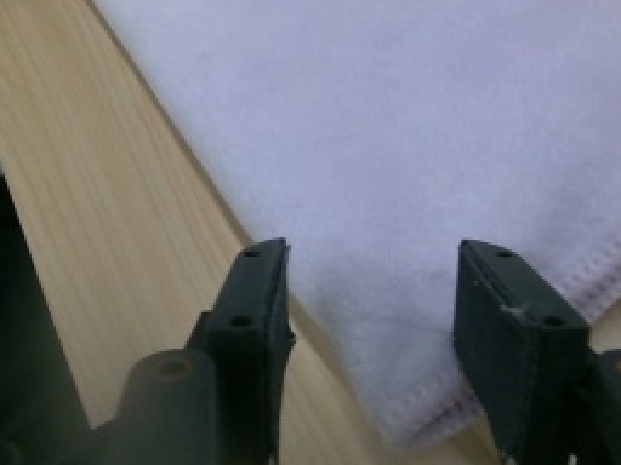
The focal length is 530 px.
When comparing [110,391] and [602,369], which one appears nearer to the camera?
[602,369]

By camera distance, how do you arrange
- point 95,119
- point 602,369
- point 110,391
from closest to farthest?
point 602,369, point 110,391, point 95,119

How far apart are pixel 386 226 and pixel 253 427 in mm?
90

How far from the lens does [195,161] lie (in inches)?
7.81

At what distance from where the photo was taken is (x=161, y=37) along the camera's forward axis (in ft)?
0.773

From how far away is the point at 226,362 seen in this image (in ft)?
0.243

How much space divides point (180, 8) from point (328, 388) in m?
0.189

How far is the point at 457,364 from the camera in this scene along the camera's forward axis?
0.113m

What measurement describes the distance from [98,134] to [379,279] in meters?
0.144

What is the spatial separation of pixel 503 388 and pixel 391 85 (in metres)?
0.130

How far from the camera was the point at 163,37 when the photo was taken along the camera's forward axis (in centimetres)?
23.5

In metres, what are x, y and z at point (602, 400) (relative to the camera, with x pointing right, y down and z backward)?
(0.035, 0.020, -0.062)

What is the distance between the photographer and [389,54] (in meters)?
0.192

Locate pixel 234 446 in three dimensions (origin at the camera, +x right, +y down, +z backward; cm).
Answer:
(-1.1, 3.1, -7.6)

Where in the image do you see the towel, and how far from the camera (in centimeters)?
(493,105), 16.7 centimeters

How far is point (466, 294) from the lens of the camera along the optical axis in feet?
0.307

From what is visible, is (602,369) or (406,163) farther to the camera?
(406,163)

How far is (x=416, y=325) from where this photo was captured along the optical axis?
12.8cm
